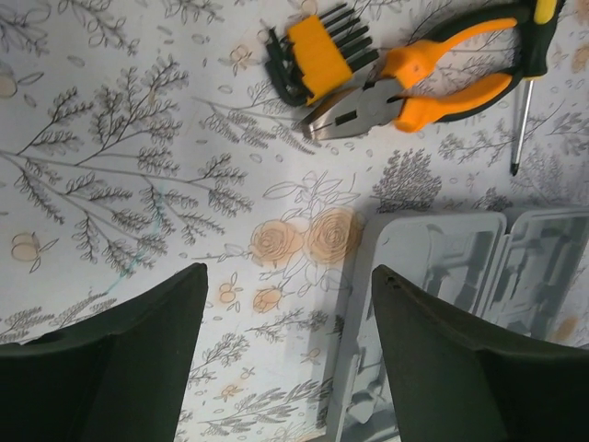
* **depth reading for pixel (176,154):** 0.17m
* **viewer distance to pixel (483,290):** 0.28m
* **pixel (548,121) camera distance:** 0.28m
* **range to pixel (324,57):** 0.18m
